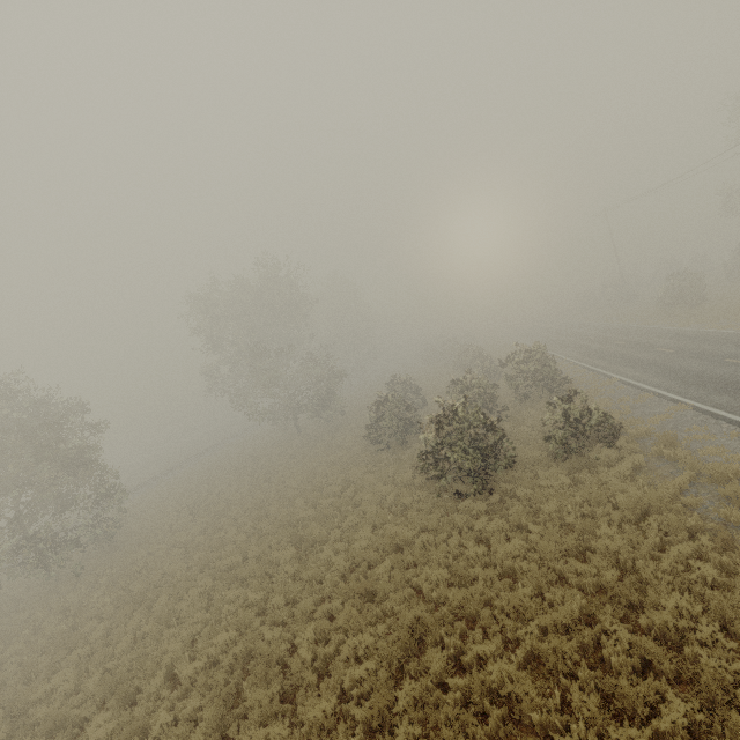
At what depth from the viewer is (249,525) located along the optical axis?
18562mm

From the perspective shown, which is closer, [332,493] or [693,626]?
[693,626]

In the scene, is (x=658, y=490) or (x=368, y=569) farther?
(x=368, y=569)

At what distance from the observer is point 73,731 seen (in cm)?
962

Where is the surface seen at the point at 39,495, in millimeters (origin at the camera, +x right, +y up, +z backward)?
(-18597, -7067, -20844)

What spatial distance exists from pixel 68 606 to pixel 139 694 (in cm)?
905

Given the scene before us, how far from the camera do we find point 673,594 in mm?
7305

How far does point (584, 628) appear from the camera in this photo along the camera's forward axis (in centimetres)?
766

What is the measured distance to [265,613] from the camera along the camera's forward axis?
1177 cm

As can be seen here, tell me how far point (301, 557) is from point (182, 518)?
13.6m

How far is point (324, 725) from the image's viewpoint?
24.6 ft

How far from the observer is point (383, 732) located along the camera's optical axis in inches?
269

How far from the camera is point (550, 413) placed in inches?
578

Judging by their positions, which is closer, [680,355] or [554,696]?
[554,696]

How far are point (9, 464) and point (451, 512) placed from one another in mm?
22595

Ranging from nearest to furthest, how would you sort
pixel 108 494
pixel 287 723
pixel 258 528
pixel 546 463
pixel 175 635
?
pixel 287 723 → pixel 175 635 → pixel 546 463 → pixel 258 528 → pixel 108 494

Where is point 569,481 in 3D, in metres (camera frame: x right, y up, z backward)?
(6.60, -3.69, -12.24)

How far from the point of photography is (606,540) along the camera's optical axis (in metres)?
8.87

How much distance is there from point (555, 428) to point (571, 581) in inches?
273

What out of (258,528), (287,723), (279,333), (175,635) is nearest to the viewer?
(287,723)
